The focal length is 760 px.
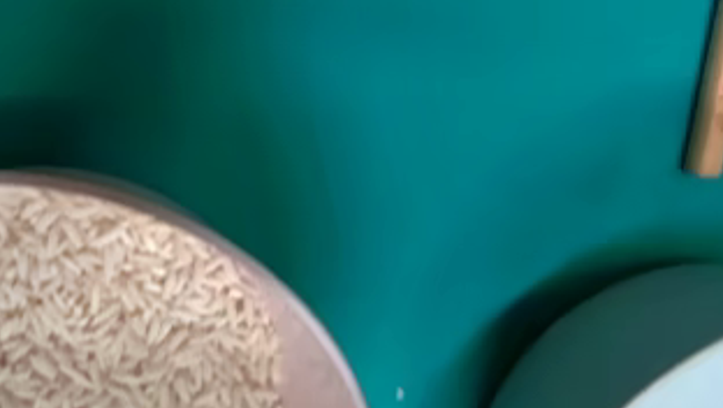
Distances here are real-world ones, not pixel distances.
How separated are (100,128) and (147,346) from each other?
4.6 centimetres

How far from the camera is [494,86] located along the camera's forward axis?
163 mm

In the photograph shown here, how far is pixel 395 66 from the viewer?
0.515ft

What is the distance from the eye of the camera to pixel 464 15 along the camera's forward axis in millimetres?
157

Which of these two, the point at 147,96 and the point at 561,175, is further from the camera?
the point at 561,175

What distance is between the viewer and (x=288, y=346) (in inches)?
6.00

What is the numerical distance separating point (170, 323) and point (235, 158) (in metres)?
0.036

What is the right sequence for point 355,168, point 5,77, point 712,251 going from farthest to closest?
point 712,251
point 355,168
point 5,77

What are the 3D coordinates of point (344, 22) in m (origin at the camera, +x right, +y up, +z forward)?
(-0.004, 0.036, 0.152)

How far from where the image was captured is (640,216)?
0.593ft

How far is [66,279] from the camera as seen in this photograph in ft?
0.479

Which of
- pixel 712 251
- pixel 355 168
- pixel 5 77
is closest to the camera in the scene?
pixel 5 77

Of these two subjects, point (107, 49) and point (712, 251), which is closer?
point (107, 49)

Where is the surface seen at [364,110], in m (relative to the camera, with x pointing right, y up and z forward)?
(0.000, 0.020, 0.158)

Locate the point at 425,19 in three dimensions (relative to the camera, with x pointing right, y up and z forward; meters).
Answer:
(0.013, 0.038, 0.156)

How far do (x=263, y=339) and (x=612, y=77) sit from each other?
0.311ft

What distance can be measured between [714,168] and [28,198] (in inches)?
5.83

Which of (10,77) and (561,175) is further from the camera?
(561,175)

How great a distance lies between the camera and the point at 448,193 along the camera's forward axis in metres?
0.168

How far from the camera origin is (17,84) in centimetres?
14.1

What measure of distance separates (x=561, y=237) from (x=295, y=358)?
2.72 inches

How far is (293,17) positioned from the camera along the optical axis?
0.491 ft

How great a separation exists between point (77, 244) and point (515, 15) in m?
0.101
